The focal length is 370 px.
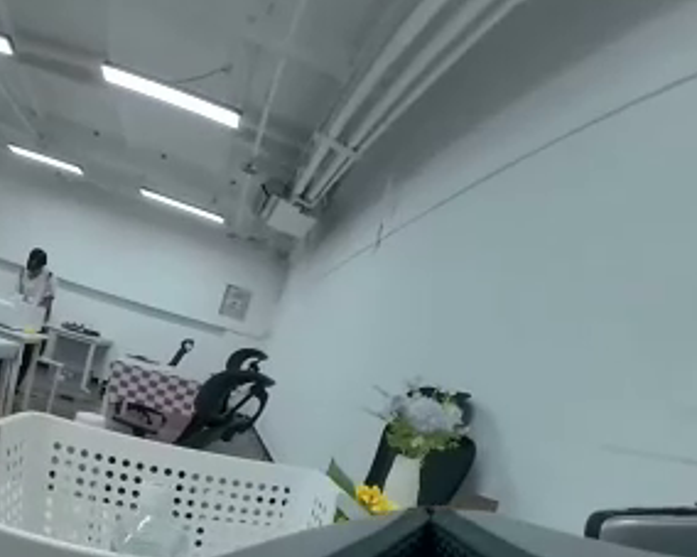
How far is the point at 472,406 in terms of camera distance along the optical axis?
4.023 ft

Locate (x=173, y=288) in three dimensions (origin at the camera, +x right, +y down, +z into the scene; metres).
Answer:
(-2.740, 0.110, 5.742)

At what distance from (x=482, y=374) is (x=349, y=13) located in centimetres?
282.9

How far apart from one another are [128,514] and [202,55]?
4.053 meters

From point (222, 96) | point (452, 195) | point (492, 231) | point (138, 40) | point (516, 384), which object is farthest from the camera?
point (222, 96)

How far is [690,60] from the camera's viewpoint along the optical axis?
0.777 metres

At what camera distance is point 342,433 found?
7.463ft

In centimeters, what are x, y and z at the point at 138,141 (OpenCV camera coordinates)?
(-290.5, -190.9, 490.2)

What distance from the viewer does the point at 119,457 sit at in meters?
0.365

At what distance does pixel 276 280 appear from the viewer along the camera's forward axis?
6.346 m

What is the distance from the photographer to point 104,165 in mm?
5025

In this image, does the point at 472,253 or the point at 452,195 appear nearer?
the point at 472,253

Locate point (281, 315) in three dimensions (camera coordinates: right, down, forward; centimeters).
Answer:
(-109.9, 58.3, 606.5)

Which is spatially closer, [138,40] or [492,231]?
[492,231]

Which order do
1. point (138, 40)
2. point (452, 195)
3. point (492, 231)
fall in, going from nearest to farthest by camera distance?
point (492, 231) → point (452, 195) → point (138, 40)

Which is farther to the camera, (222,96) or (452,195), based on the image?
(222,96)

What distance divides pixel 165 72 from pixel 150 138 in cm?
137.4

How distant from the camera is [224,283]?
6.038 metres

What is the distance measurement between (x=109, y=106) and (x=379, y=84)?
3.747 m

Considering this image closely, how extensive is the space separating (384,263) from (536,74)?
4.832ft

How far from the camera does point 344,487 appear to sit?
0.507 m

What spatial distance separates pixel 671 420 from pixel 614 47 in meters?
1.380

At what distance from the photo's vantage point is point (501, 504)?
93.2 cm
